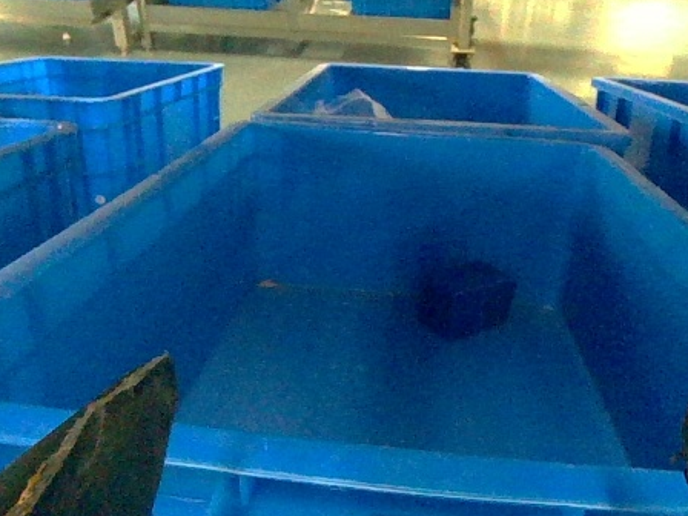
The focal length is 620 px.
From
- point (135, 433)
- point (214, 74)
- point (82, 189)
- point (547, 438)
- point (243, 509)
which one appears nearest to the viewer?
point (135, 433)

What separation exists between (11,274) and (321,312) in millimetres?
325

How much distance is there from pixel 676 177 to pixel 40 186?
2.070 feet

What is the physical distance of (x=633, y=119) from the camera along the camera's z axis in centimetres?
79.7

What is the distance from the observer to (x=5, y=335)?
0.240 m

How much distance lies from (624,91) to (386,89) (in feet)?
1.186

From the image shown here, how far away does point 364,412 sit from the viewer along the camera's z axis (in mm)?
442

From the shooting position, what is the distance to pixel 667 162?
692 millimetres

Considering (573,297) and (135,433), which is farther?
(573,297)

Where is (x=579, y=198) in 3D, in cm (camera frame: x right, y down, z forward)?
(20.1, -5.1, 51.8)

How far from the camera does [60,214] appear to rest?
52.6cm

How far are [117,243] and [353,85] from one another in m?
0.748

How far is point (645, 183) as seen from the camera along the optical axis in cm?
41.1

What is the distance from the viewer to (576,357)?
0.493 m

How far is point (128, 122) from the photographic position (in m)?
0.702

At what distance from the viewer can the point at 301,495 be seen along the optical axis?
16.2 cm

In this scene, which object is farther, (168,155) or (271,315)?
(168,155)

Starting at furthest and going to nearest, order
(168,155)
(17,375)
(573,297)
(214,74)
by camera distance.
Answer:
(214,74) → (168,155) → (573,297) → (17,375)

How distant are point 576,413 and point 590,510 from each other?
0.300 metres

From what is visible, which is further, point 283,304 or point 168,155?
point 168,155

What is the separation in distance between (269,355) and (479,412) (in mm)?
170

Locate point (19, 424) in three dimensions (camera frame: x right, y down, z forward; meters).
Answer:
(-0.084, 0.043, 0.165)

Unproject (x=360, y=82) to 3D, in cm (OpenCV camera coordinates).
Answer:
(2.7, -28.4, 99.8)
